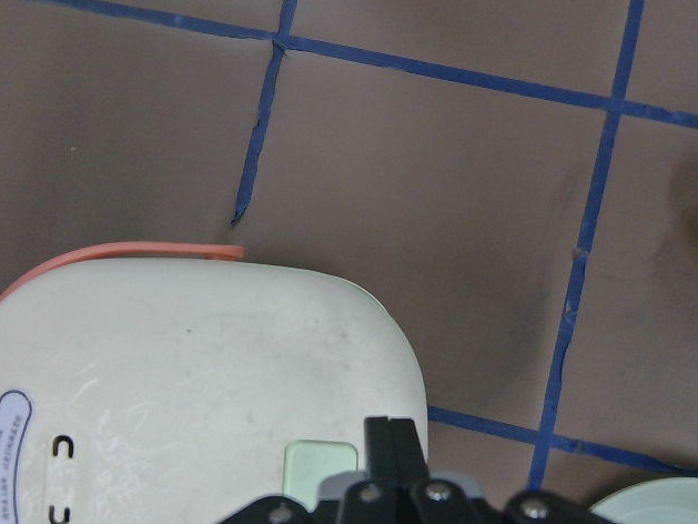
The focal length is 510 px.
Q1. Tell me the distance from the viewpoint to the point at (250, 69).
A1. 14.9 in

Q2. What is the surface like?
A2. It is a flat brown surface marked with a grid of blue tape.

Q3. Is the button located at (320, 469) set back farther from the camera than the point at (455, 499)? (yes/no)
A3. yes

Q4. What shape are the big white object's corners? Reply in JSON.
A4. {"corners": "rounded"}

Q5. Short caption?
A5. Gripper over a white rounded object

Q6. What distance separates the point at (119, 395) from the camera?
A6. 7.3 in

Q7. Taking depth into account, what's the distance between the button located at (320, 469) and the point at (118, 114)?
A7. 12.4 in

